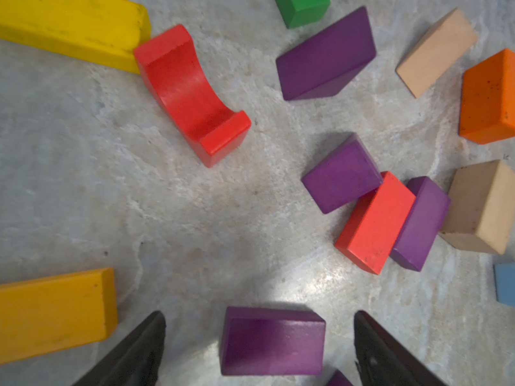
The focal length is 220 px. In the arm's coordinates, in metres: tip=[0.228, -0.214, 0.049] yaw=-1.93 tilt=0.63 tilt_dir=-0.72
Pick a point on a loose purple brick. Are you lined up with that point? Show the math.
Loose purple brick: at (274, 341)
Spot straight below the gripper: (245, 291)
Error right in the picture ≈ 0.013 m
Error up in the picture ≈ -0.022 m
Picture right, in the arm's axes = (cos(yaw), sin(yaw)) = (cos(-1.93), sin(-1.93)) = (-0.352, -0.936)
Picture up, in the arm's axes = (-sin(yaw), cos(yaw)) = (0.936, -0.352)
Move = error right · picture right + error up · picture up = 0.013 · (-0.352, -0.936) + (-0.022) · (0.936, -0.352) = (-0.025, -0.004) m
New position = tip + move = (0.228, -0.214) + (-0.025, -0.004) = (0.203, -0.218) m
Length of the move = √((-0.025)² + (-0.004)²) = 0.025 m
Lined up (within 0.02 m)? 0.025 ≥ 0.02, so no
